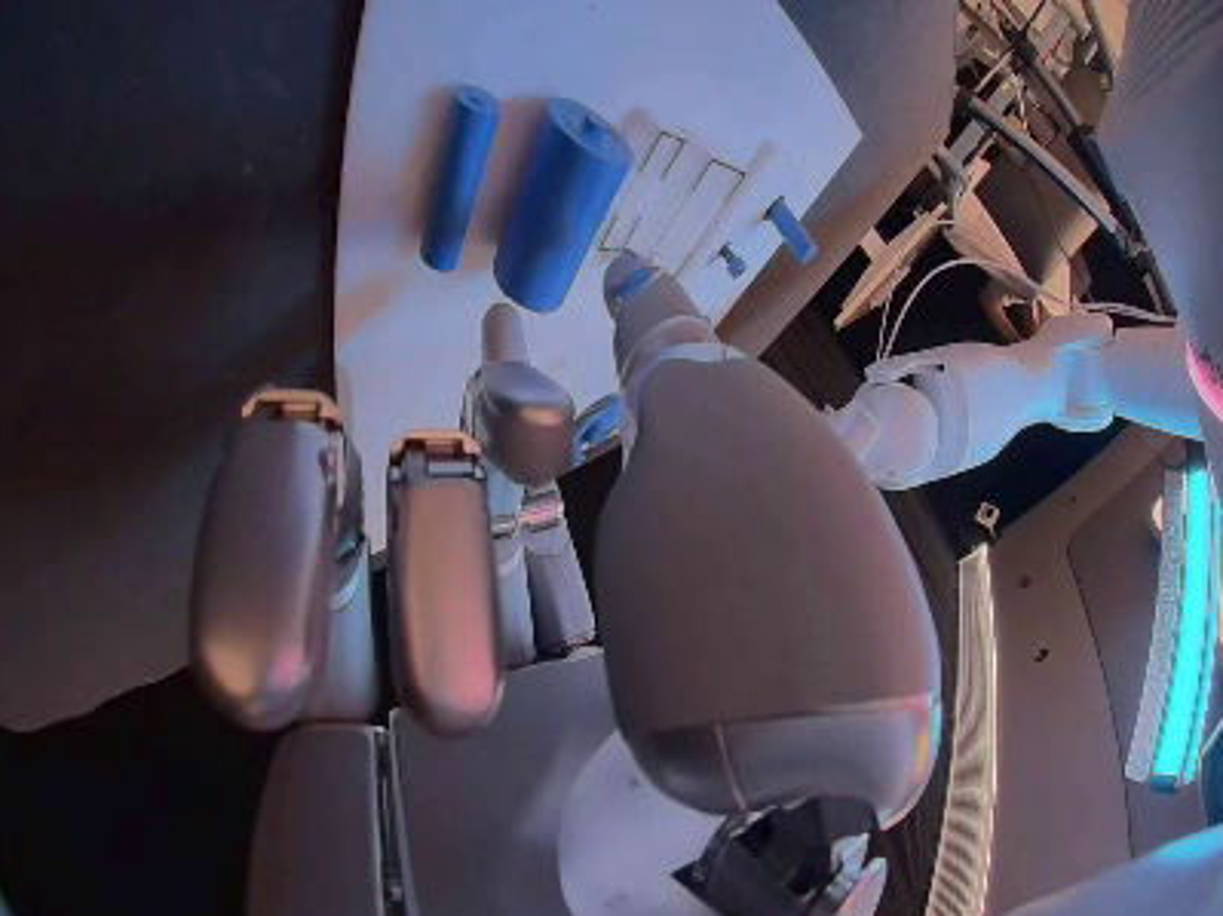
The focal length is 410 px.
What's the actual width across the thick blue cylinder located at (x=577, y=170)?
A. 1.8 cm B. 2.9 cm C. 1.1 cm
B
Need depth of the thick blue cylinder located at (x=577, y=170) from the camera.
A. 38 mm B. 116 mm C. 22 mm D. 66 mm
B
